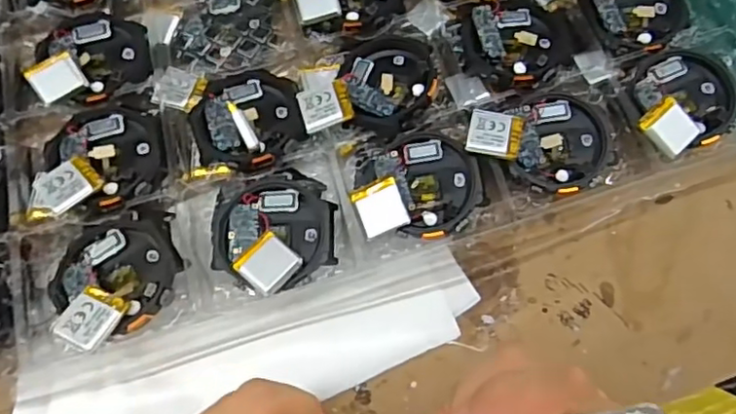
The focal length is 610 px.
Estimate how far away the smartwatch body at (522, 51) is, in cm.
30.8
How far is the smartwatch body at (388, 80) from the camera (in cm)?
29.7
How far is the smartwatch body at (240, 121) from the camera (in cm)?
29.3
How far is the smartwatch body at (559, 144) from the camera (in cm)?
28.5
